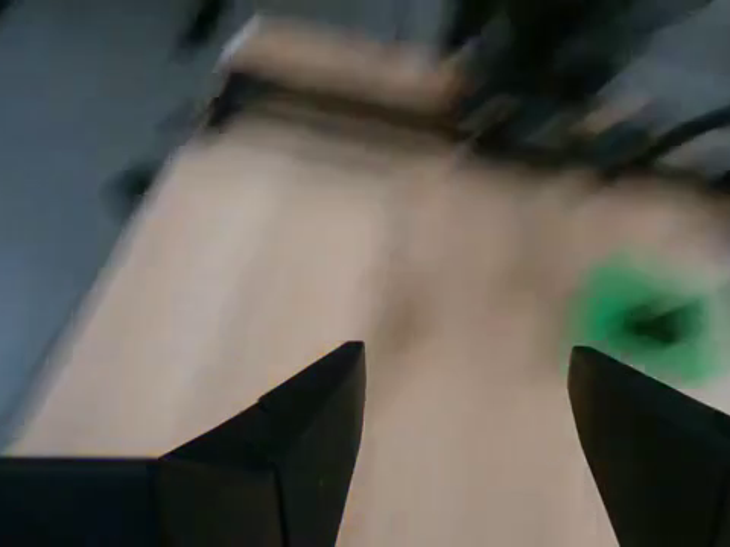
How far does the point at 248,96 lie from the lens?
1.802ft

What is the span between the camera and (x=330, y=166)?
529mm

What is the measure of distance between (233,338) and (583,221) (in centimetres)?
36.8

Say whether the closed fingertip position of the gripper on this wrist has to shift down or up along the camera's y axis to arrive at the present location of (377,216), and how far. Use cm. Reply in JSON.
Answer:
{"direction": "up", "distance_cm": 7.8}

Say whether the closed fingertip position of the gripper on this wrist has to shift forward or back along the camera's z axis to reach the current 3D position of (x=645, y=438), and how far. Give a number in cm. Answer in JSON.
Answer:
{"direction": "back", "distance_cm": 3.6}

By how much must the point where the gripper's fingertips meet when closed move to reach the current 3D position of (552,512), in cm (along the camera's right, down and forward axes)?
(12.6, 16.8, 26.2)

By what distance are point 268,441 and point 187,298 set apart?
40.3cm

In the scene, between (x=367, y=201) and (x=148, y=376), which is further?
(x=367, y=201)

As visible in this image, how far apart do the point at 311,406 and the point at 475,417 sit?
1.180 ft

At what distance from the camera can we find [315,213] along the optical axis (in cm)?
49.5

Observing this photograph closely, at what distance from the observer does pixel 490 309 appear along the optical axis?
45.4 centimetres

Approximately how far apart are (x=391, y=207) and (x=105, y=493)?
18.67 inches

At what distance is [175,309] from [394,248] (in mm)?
202

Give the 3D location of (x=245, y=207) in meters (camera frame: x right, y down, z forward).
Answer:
(-0.115, -0.064, 0.495)

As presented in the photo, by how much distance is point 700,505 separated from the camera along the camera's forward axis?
5.9 centimetres

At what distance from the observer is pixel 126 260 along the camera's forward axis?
0.46 m

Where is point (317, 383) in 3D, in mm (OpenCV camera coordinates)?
(-8, 19, 85)

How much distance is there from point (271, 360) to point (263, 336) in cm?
2.3

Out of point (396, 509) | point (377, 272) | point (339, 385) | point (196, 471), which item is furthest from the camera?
point (377, 272)

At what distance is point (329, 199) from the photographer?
1.659 feet

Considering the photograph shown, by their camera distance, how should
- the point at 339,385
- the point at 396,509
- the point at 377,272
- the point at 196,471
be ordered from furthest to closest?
the point at 377,272, the point at 396,509, the point at 339,385, the point at 196,471

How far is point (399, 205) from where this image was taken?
50.4 cm

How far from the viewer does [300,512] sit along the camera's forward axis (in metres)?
0.07

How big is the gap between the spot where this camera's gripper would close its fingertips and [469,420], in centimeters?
32.1

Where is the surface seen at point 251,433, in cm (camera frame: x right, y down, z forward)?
(-1.5, 2.1, 6.7)

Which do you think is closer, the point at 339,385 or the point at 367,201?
the point at 339,385
